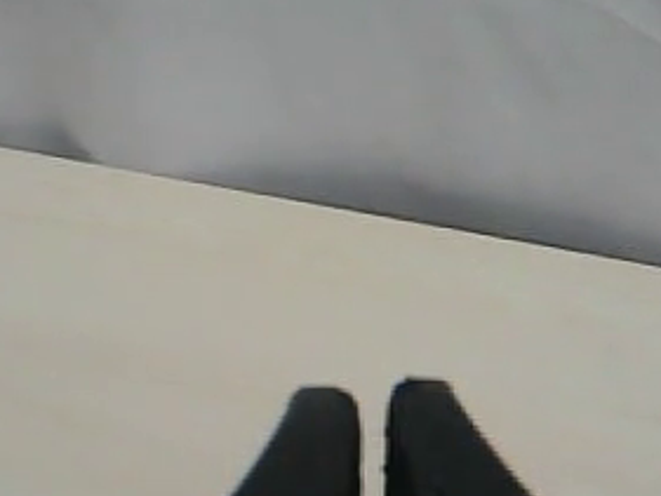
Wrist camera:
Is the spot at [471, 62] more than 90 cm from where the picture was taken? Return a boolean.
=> False
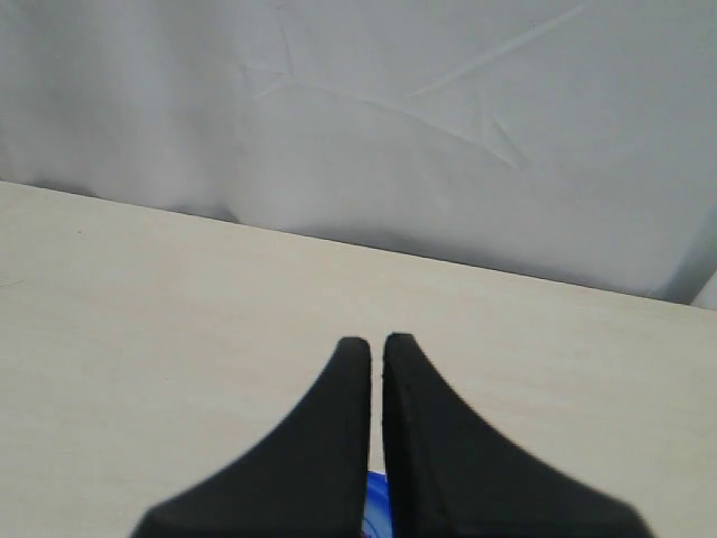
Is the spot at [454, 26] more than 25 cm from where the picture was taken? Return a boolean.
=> True
